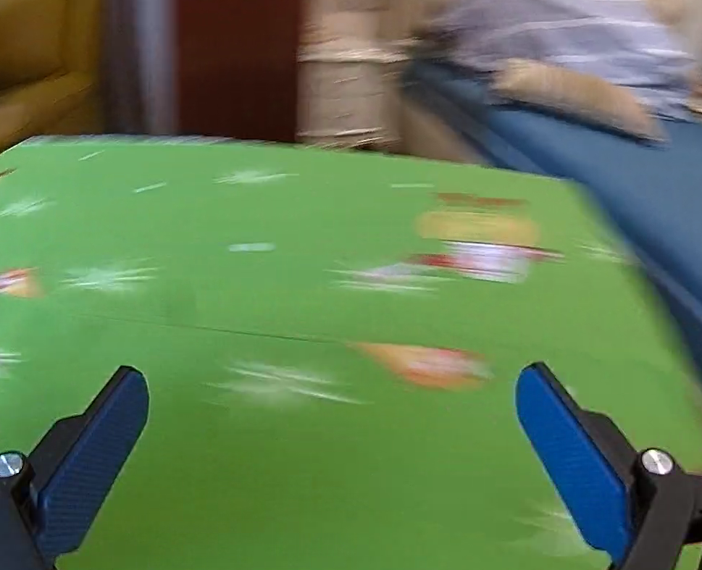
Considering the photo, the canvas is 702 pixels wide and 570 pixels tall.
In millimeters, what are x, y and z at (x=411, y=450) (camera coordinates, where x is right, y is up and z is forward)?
(32, -87, 223)

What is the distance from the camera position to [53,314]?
27.1 centimetres

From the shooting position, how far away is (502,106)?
1230mm

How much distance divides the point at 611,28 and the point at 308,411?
192.3 centimetres

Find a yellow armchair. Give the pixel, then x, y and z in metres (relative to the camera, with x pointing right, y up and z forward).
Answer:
(23,57), at (-1.163, 0.782, 1.119)

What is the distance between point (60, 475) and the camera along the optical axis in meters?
0.07

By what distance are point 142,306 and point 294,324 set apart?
109mm

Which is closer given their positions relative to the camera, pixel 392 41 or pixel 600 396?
pixel 600 396

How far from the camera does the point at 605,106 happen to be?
1.10 metres

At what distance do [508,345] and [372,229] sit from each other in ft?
0.52

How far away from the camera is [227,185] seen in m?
0.43

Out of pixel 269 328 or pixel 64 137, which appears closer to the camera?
pixel 269 328

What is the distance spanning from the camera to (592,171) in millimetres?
892

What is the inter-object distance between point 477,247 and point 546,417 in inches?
11.38

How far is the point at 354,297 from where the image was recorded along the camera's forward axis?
12.35 inches

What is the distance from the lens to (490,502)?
0.20 metres

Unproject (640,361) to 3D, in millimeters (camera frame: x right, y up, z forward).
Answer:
(210, -60, 274)

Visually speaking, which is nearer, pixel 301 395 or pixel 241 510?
pixel 241 510
